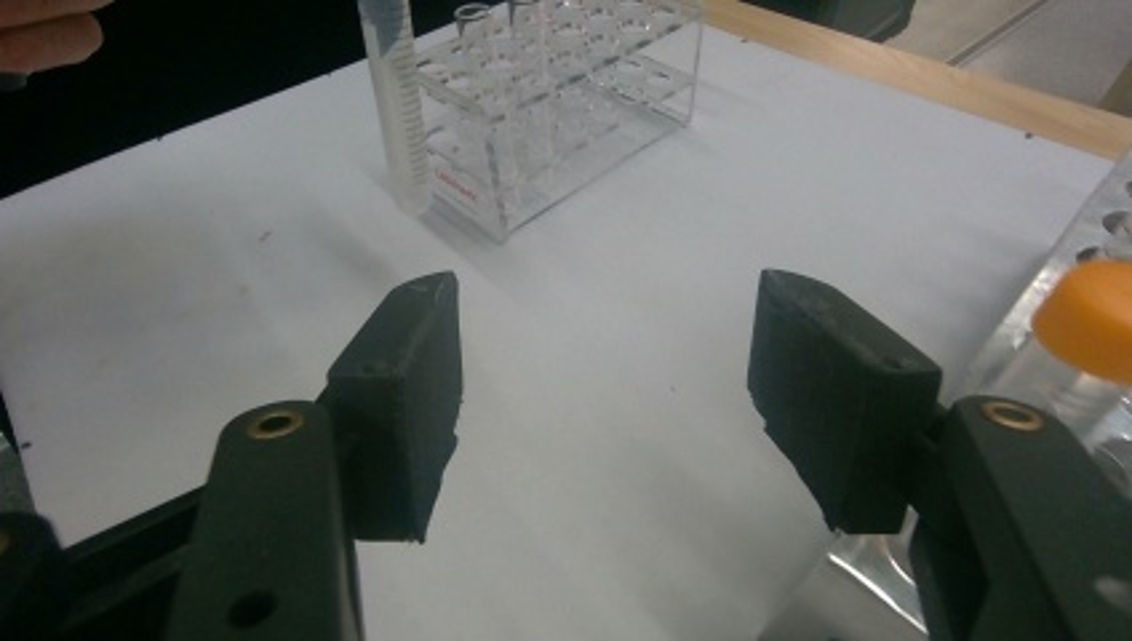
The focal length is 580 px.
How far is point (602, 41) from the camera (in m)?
0.29
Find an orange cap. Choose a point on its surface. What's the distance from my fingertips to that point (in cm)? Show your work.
Where the fingertips would meet: pixel (611, 354), depth ≈ 11.2 cm
Orange cap: pixel (1082, 319), depth ≈ 9.4 cm
Ahead = object depth - fingertip depth = 9.4 - 11.2 = -1.8 cm
Right of the fingertips ≈ 7.6 cm
Down from the fingertips ≈ -0.7 cm
Total distance = √(ahead² + right² + down²) = √((-1.8)² + 7.6² + (-0.7)²) = 7.8 cm
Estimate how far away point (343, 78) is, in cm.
43.5
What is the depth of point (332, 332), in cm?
26.7
